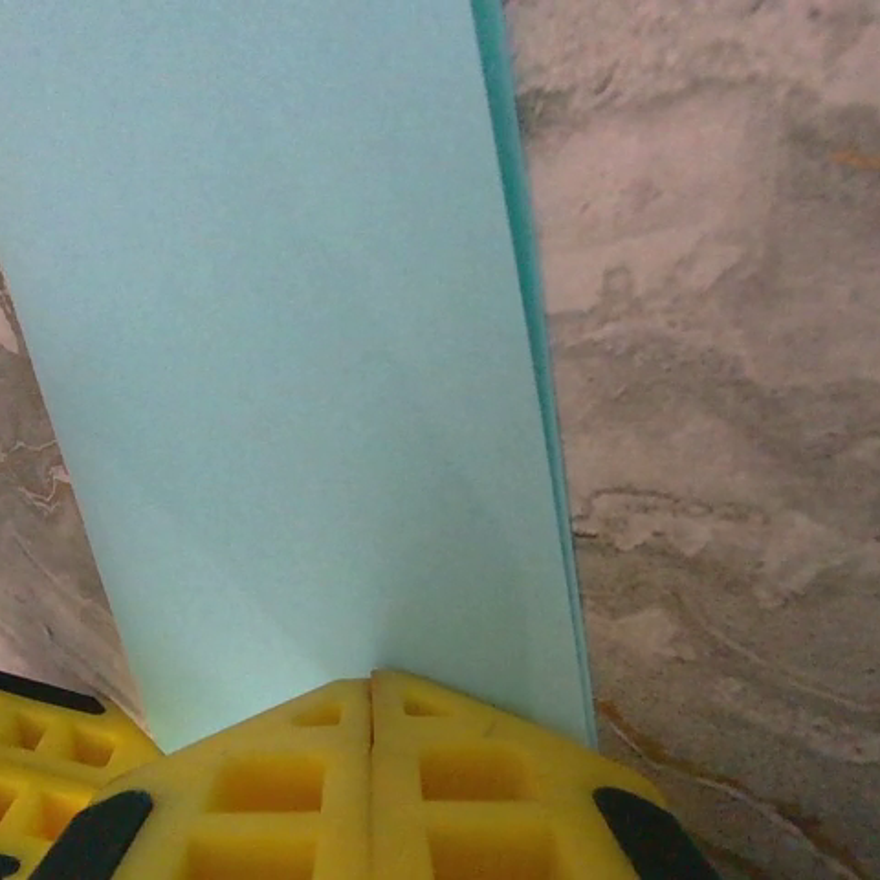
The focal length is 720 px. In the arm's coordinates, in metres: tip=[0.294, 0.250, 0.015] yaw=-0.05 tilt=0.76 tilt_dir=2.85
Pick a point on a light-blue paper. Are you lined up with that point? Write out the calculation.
Light-blue paper: pixel (259, 211)
Where the gripper would land, going straight down: (383, 704)
Gap right in the picture ~ -0.016 m
Gap up in the picture ~ 0.063 m
Picture right, in the arm's axes = (cos(yaw), sin(yaw)) = (cos(-0.05), sin(-0.05)) = (0.999, -0.050)
Picture up, in the arm's axes = (-sin(yaw), cos(yaw)) = (0.050, 0.999)
Move = gap right * picture right + gap up * picture up = -0.016 * (0.999, -0.050) + 0.063 * (0.050, 0.999) = (-0.013, 0.064) m
Target = tip + move = (0.294, 0.250) + (-0.013, 0.064) = (0.281, 0.314) m
Distance to move = sqrt((-0.013)**2 + 0.064**2) = 0.065 m
Lined up (within 0.02 m)? 0.065 >= 0.02, so no
